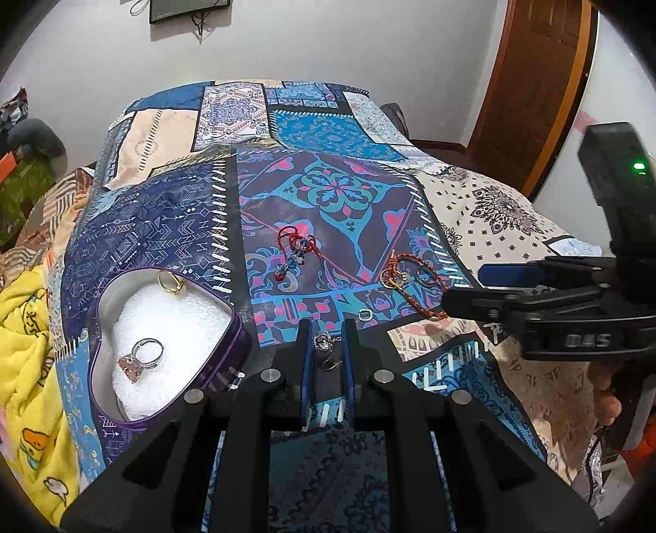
- distance camera the pink stone at column 140, row 359
Measure in centimetres. Format: JSON
- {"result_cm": 10.4}
- Give the depth of the surface at column 216, row 90 relative to the camera. Measure in centimetres. Format: JSON
- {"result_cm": 51.5}
- Estimate the depth separation of the patchwork cloth at column 328, row 197 relative to the purple heart-shaped box at column 242, row 340. Measure in centimetres. Format: JSON
- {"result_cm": 9.4}
- Please tell me the depth of the surface at column 499, row 176 as seen from the camera. Measure in centimetres. Format: JSON
- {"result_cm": 156.6}
- Depth comparison between the surface at column 170, row 285 and the surface at column 418, row 174: which is farther? Format: JSON
- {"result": "surface at column 418, row 174"}
- Figure out whether the surface at column 184, row 268 or the surface at column 215, row 304 is nearer the camera. Format: JSON
- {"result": "surface at column 215, row 304"}
- Estimate the distance from the camera to the surface at column 169, row 265. Measure in centimetres. Format: JSON
- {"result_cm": 16.8}
- So how far is the surface at column 169, row 265 from the pink stone at column 140, row 359, in centimetres? Format: JSON
- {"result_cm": 8.5}
